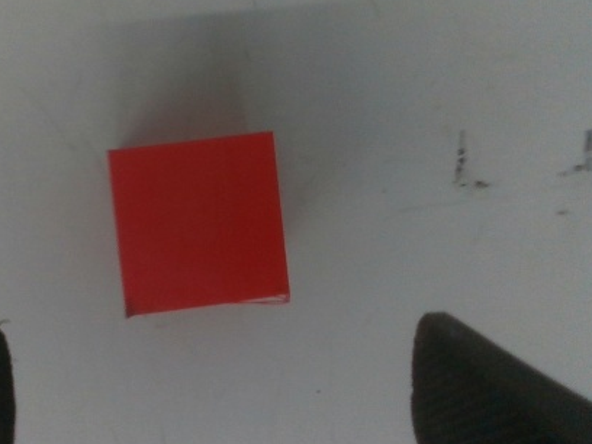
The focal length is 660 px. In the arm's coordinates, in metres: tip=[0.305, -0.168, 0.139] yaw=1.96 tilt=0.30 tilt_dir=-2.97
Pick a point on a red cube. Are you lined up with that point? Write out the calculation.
Red cube: pixel (196, 222)
Going straight down, the gripper lands at: (197, 280)
Offset right in the image ≈ 0.001 m
Offset up in the image ≈ 0.016 m
Image right, in the arm's axes = (cos(yaw), sin(yaw)) = (cos(1.96), sin(1.96)) = (-0.379, 0.925)
Image up, in the arm's axes = (-sin(yaw), cos(yaw)) = (-0.925, -0.379)
Move = offset right × image right + offset up × image up = 0.001 × (-0.379, 0.925) + 0.016 × (-0.925, -0.379) = (-0.015, -0.005) m
Goal = tip + move = (0.305, -0.168) + (-0.015, -0.005) = (0.290, -0.173) m
Distance to move = √((-0.015)² + (-0.005)²) = 0.016 m
Lined up (within 0.02 m)? 0.016 < 0.02, so yes
